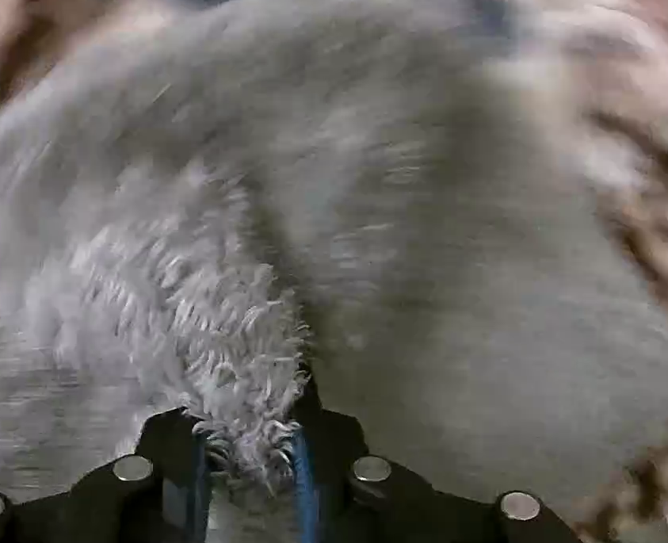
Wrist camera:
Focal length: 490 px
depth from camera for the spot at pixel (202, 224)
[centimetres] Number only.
10.5
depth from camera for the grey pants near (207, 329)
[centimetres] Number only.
9.9
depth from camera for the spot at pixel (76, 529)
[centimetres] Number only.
5.6
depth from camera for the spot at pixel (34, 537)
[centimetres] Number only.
5.7
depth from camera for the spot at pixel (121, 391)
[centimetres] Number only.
10.0
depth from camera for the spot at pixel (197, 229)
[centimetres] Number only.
10.5
